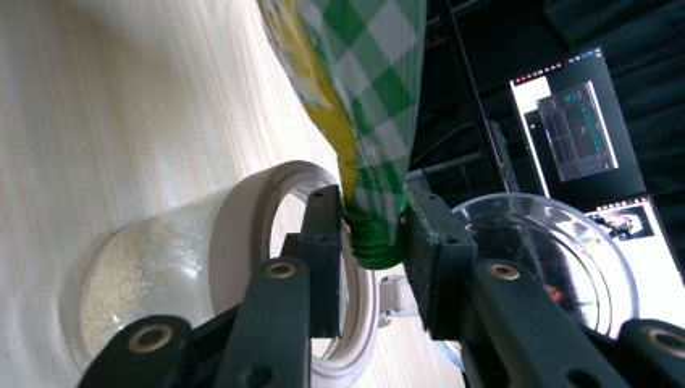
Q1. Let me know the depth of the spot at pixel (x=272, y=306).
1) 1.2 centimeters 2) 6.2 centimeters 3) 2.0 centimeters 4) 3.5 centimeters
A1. 2

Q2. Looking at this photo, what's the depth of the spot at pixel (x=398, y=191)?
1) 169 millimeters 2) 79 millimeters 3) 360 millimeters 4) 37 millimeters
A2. 2

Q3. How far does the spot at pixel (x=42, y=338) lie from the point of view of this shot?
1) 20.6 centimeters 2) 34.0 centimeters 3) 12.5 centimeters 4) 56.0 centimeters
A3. 3

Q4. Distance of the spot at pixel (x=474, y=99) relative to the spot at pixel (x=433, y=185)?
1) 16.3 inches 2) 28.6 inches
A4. 2

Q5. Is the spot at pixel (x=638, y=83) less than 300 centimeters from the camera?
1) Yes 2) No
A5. 1

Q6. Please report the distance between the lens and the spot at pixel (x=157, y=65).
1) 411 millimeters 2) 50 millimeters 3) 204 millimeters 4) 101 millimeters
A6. 3

